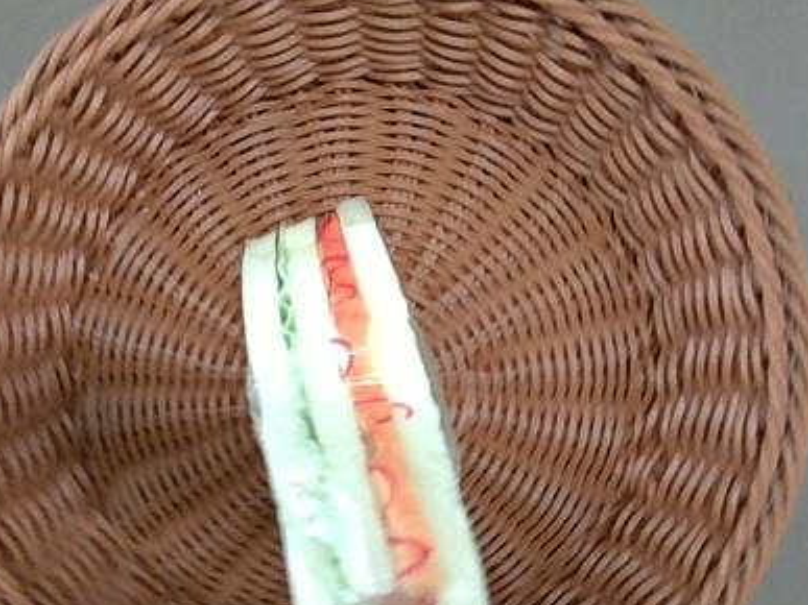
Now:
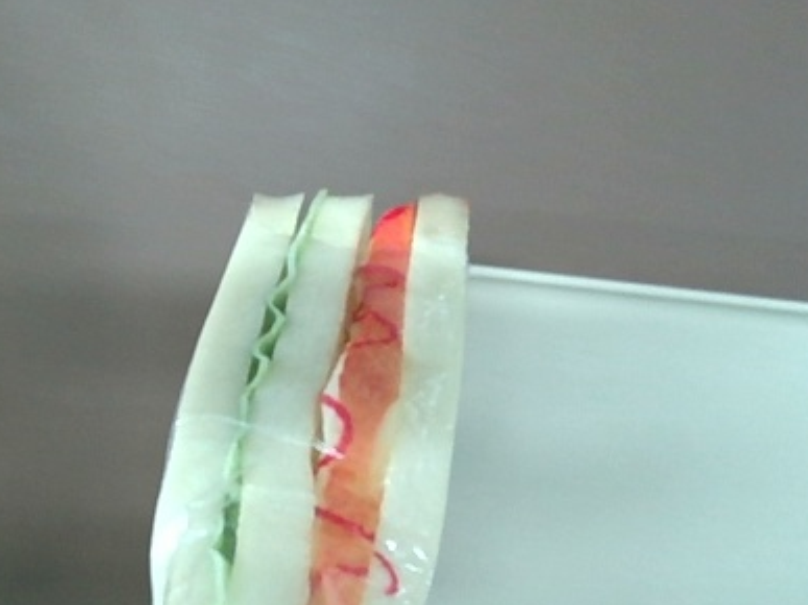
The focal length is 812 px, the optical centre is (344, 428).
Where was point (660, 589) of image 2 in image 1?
out of view
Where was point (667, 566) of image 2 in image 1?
out of view
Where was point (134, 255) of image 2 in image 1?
out of view
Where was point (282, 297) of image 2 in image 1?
moved
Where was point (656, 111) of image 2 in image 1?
out of view
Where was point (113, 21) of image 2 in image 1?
out of view
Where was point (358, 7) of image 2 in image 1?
out of view
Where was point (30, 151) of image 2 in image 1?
out of view
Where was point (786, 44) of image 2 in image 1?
out of view
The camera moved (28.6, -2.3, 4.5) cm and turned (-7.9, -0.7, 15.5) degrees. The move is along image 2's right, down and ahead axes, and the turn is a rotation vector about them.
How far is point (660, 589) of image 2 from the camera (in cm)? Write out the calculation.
Same point in image 1: out of view, so can't triangulate
Depth by eye ≈ 31.6 cm
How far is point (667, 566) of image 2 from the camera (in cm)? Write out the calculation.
Same point in image 1: out of view, so can't triangulate
Depth by eye ≈ 31.3 cm
